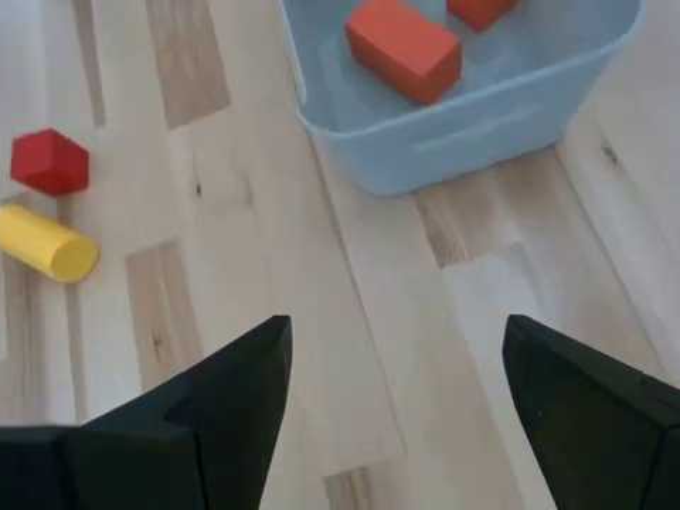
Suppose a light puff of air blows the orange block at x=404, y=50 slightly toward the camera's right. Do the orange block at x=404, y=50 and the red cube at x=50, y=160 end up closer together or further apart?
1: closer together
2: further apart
2: further apart

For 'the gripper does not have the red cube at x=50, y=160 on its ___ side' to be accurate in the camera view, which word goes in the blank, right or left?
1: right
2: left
1: right

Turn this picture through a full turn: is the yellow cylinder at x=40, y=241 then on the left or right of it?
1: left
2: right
1: left

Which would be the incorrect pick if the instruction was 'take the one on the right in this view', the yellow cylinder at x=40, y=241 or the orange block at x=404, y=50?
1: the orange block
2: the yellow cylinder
2: the yellow cylinder

